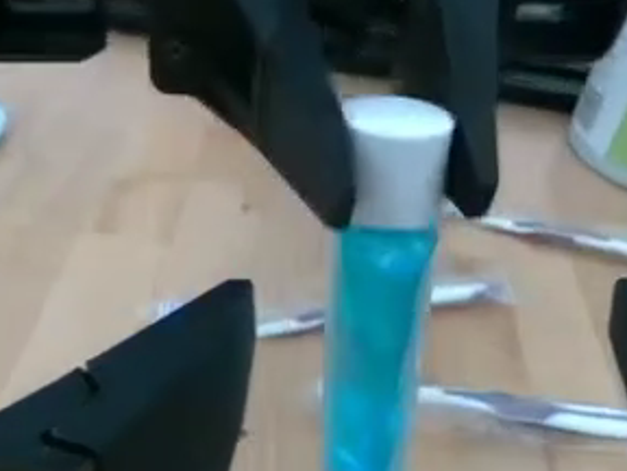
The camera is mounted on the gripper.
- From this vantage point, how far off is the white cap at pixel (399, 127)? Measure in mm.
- That's 130 mm.
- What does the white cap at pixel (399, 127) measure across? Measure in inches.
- About 0.7 in, judging by the image.
